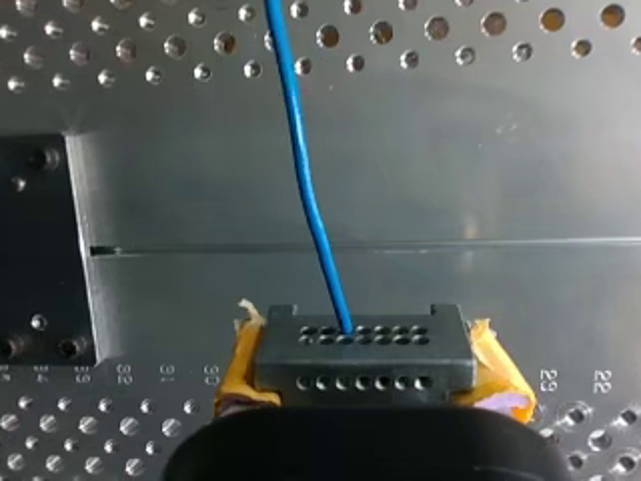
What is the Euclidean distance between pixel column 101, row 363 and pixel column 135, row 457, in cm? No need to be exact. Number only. 5
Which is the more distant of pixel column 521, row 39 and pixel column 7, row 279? pixel column 7, row 279
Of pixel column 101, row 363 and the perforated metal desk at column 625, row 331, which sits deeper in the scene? pixel column 101, row 363
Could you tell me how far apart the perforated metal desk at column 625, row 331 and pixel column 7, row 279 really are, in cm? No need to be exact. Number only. 26
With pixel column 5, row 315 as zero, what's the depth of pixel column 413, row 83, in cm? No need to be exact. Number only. -5
